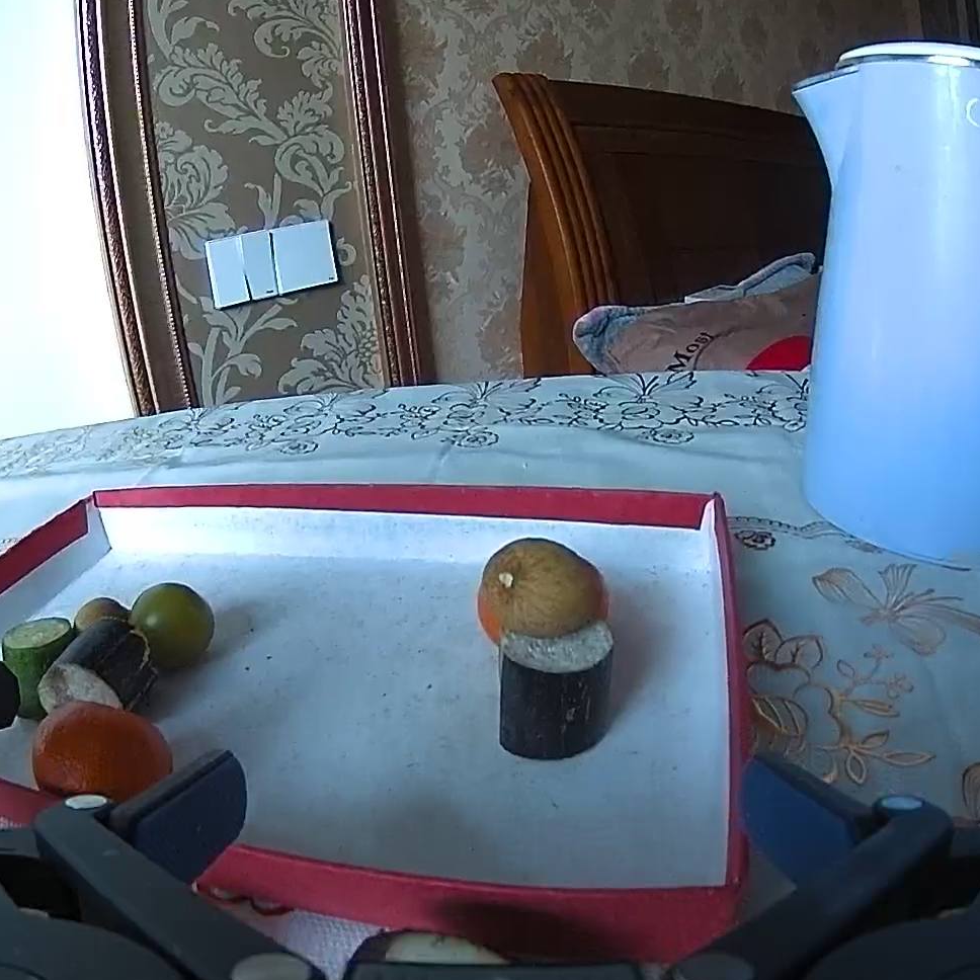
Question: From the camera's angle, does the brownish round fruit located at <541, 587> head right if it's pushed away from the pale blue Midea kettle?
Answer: No.

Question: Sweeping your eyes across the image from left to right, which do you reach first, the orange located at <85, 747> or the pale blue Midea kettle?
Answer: The orange.

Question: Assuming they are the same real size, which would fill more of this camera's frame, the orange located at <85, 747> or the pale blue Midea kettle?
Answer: The orange.

